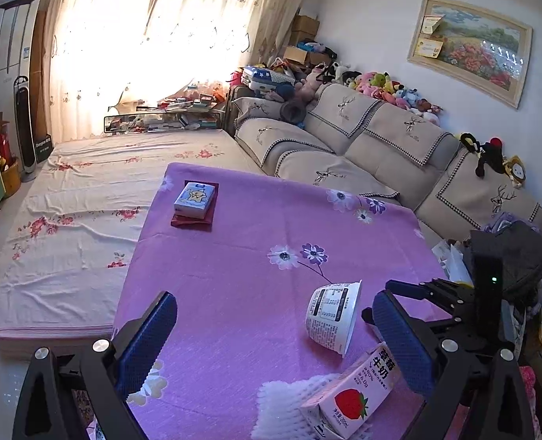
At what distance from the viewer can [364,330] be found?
294mm

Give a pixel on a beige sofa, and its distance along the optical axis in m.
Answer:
(372, 146), 1.589 m

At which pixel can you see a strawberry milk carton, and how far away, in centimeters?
(353,394), 16.8 centimeters

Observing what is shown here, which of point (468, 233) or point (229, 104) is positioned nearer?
point (468, 233)

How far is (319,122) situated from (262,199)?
177.2 cm

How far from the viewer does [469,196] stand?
1022mm

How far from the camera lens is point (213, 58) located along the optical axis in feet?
7.26

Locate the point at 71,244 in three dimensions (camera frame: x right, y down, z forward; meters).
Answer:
(-0.924, 0.103, 0.838)

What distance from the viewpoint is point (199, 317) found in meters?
0.26

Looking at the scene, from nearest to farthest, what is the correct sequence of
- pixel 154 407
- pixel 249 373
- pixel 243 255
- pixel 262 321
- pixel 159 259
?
pixel 154 407 → pixel 249 373 → pixel 262 321 → pixel 159 259 → pixel 243 255

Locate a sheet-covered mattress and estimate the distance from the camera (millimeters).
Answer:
[77,213], 996 millimeters

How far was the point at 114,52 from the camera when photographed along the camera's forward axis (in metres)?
1.61

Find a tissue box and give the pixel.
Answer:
[195,201]

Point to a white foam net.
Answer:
[294, 413]

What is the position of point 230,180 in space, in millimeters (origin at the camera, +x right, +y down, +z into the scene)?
(-85, -82, 497)

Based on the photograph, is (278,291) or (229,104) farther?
(229,104)

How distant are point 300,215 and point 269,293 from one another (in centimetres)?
20.6

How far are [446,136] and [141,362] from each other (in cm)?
173.2

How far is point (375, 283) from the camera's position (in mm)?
374

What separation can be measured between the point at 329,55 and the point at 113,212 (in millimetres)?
2447

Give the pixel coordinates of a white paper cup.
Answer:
(333, 319)

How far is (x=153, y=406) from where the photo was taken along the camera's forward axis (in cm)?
16.1

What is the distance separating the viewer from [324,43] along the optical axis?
2.20 m
